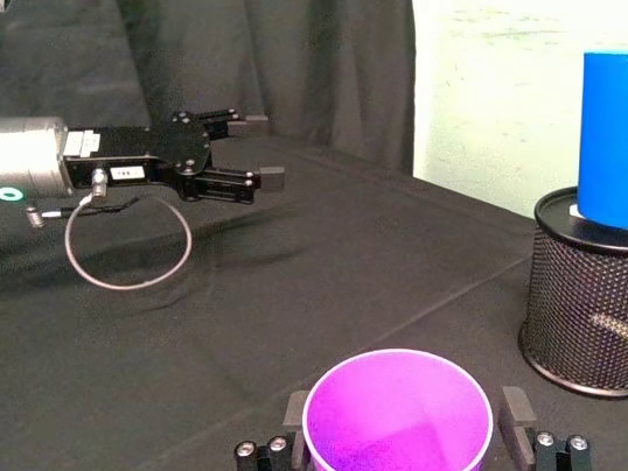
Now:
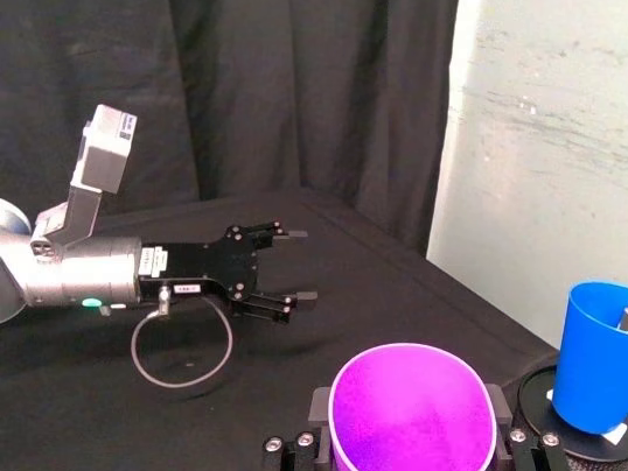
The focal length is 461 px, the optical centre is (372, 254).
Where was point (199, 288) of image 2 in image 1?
[142, 172]
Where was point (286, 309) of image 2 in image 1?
[248, 182]
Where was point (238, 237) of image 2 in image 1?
[186, 120]
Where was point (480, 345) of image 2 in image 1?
[479, 235]
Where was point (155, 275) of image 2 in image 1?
[85, 155]
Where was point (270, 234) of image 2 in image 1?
[224, 120]
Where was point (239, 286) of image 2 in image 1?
[189, 162]
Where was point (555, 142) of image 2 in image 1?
[532, 48]
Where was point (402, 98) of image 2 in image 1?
[365, 30]
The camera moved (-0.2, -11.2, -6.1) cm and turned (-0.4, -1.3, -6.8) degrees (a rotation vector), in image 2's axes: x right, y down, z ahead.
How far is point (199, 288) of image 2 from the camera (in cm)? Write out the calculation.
In image 1: (142, 172)
Lens distortion: small
Without the rotation = (142, 172) rotated by (0.4, 1.3, 6.8) degrees = (166, 144)
Parallax in y = 144 − 288 = -144 px
Pixels from centre = 144 − 254 = -110 px
Depth = (focal length × move down − pixels from centre × move ahead) / parallax = (461 × (-11.2) − (-110) × (-6.1)) / (-144) = (-5163.2 − 671) / (-144) = -5834.2 / (-144) = 40.5 cm
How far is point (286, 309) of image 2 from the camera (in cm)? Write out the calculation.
In image 1: (248, 182)
Lens distortion: small
Without the rotation = (248, 182) rotated by (0.4, 1.3, 6.8) degrees = (269, 166)
Parallax in y = 166 − 309 = -143 px
Pixels from centre = 166 − 254 = -88 px
Depth = (focal length × move down − pixels from centre × move ahead) / parallax = (461 × (-11.2) − (-88) × (-6.1)) / (-143) = (-5163.2 − 536.8) / (-143) = -5700 / (-143) = 39.9 cm
